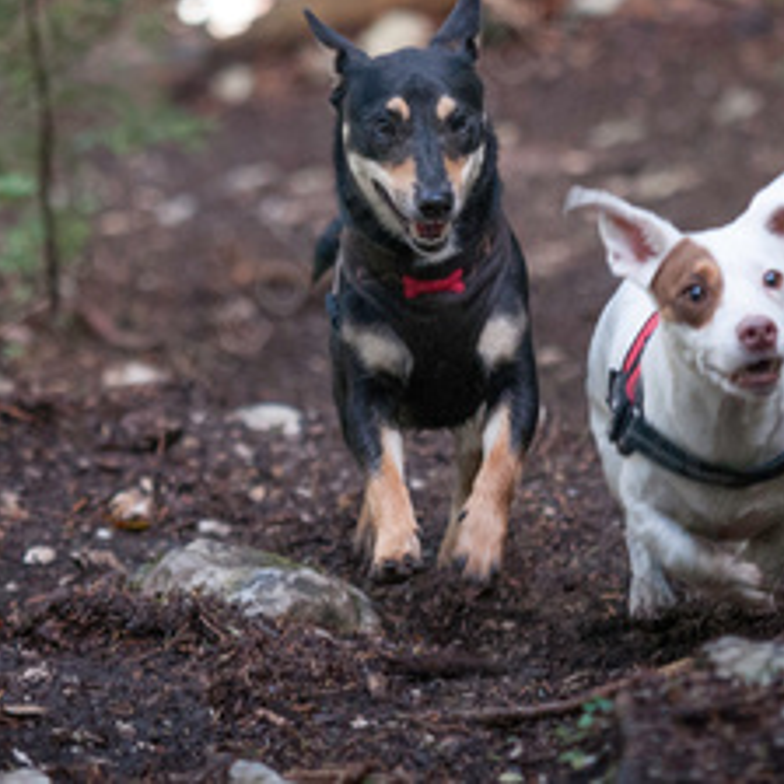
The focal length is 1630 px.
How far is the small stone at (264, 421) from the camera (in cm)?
664.3
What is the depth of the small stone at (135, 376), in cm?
734.4
